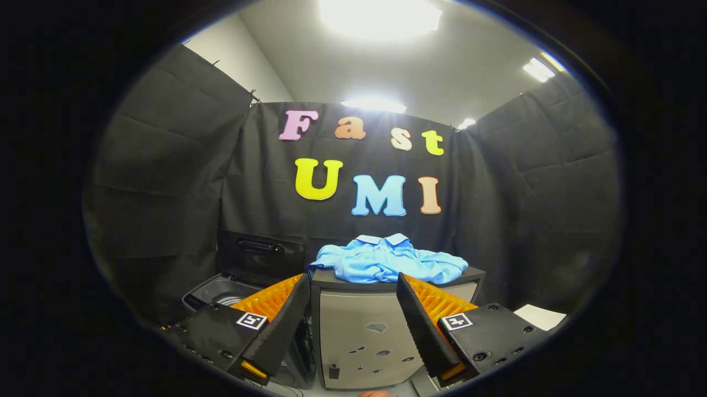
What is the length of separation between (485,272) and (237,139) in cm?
150.7

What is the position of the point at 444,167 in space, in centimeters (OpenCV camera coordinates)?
(65.6, -29.4, 121.8)

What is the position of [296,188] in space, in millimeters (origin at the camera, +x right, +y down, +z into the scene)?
(-399, -91, 1106)

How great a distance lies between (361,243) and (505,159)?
3.555ft

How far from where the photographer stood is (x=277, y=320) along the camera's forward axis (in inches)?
2.62

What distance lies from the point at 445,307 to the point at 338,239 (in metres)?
1.04

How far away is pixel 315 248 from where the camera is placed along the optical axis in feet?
3.47

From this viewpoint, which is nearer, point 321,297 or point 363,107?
point 321,297

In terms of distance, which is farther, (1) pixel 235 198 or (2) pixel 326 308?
(1) pixel 235 198

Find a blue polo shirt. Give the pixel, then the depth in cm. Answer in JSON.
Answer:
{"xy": [386, 262], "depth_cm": 31.7}

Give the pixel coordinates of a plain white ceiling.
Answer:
[442, 71]

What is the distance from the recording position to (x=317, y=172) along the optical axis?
3.751ft

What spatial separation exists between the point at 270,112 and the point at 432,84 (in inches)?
79.97

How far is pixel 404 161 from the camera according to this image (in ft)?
3.91

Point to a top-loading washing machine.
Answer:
[221,289]

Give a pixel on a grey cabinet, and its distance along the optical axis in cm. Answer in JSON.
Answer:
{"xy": [364, 331], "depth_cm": 26.1}

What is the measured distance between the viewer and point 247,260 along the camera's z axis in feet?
1.68

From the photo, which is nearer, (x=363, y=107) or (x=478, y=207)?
(x=478, y=207)

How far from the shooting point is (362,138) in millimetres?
1202

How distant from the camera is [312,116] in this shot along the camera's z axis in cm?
116.7

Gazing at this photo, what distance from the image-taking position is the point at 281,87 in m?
1.71
